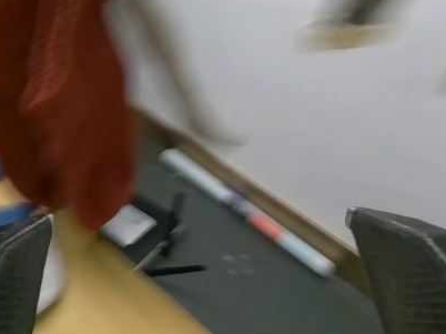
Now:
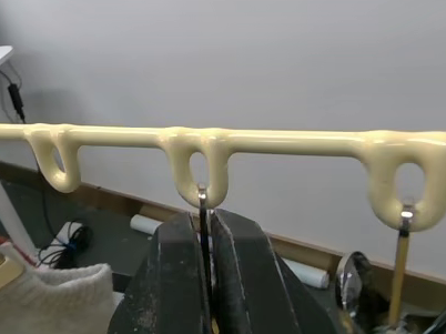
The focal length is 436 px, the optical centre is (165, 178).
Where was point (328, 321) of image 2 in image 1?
on the gripper
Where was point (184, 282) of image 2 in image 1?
on the gripper
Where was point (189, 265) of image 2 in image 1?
on the gripper
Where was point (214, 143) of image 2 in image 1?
out of view
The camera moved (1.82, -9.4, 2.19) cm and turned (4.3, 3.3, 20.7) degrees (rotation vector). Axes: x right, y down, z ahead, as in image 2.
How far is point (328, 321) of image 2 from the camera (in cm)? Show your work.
Match in image 1: it moves with the camera, so can't triangulate
Depth by eye ~ 6.6 cm
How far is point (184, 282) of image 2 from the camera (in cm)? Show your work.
Match in image 1: it moves with the camera, so can't triangulate
Depth by eye ~ 7.1 cm
